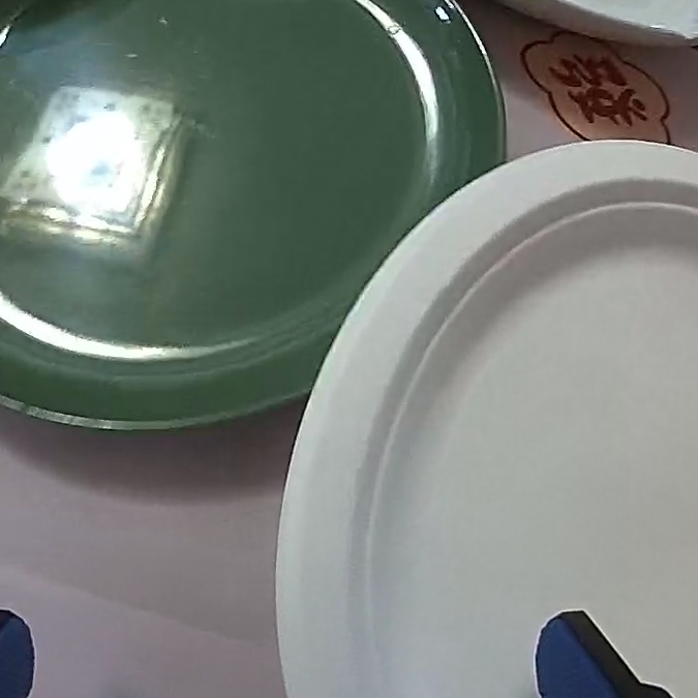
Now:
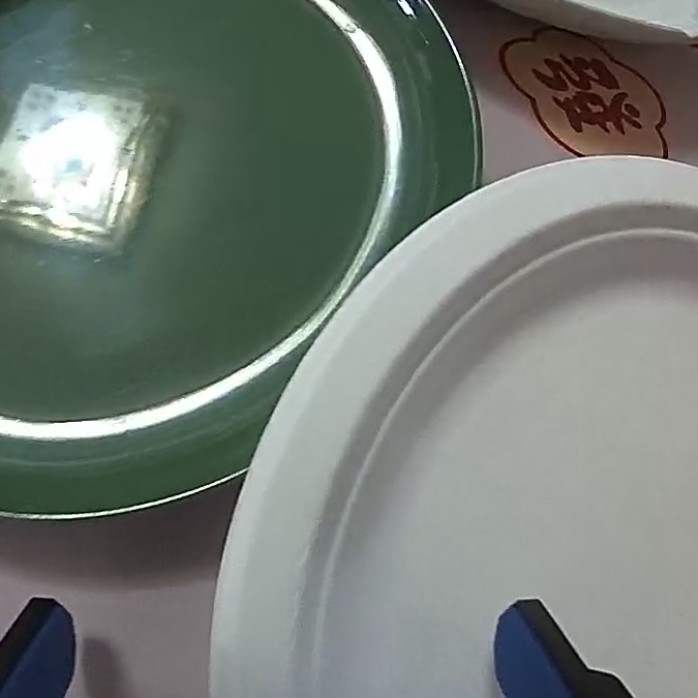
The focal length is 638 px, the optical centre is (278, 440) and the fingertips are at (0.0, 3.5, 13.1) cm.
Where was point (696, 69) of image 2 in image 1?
out of view
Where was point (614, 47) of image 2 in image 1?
[623, 48]
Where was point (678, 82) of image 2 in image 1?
[682, 80]
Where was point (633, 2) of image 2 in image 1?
[639, 8]
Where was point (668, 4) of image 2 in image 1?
[671, 10]
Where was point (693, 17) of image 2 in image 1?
[693, 21]
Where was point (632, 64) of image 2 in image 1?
[639, 64]
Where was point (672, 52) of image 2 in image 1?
[677, 53]
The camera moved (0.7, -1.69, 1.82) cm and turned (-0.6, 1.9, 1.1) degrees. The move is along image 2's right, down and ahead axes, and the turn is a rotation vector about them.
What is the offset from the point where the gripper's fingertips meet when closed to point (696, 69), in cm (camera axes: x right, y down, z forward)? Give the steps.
Match in image 1: out of view, so can't triangulate
Estimated depth ≈ 13.8 cm
Right of the camera ≈ 12.7 cm
Down from the camera ≈ -11.3 cm
Offset = (right, down, depth) − fingertips = (12.7, -11.3, 13.8) − (0.0, 3.5, 13.1) = (12.7, -14.8, 0.7) cm
Would closing now pinch that exact spot? no
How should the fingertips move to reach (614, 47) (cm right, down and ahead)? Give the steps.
Match in image 1: (623, 48)
Lens distortion: too large to triangulate
Estimated depth ≈ 13.6 cm
Right of the camera ≈ 9.5 cm
Down from the camera ≈ -11.1 cm
Offset = (right, down, depth) − fingertips = (9.5, -11.1, 13.6) − (0.0, 3.5, 13.1) = (9.5, -14.6, 0.5) cm
Would closing now pinch that exact spot? no
